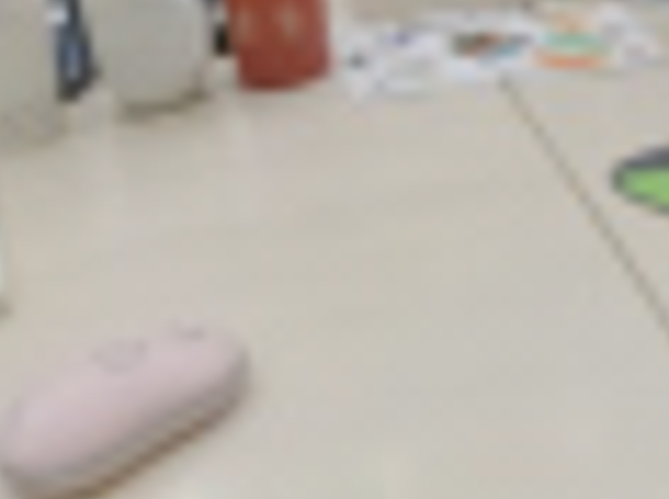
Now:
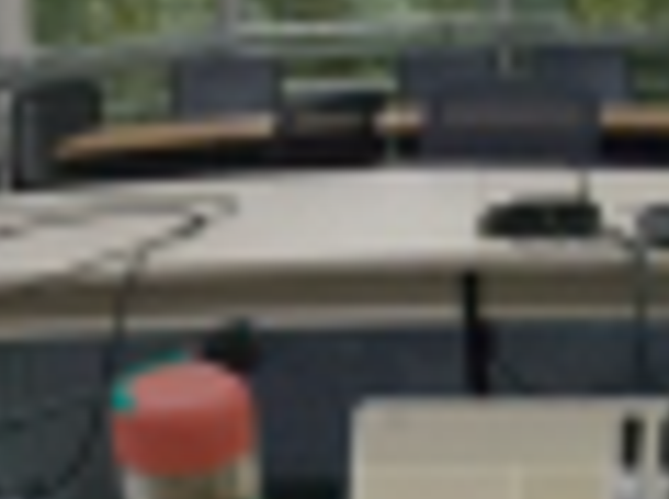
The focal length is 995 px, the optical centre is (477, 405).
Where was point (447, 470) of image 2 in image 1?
out of view
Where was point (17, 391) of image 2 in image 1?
out of view
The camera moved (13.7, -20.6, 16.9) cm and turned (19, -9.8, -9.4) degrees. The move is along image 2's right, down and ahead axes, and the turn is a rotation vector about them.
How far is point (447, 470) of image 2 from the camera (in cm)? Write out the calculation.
Match in image 1: out of view, so can't triangulate
Depth ≈ 63.1 cm
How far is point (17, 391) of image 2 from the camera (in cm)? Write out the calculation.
Match in image 1: out of view, so can't triangulate
Depth ≈ 190.5 cm
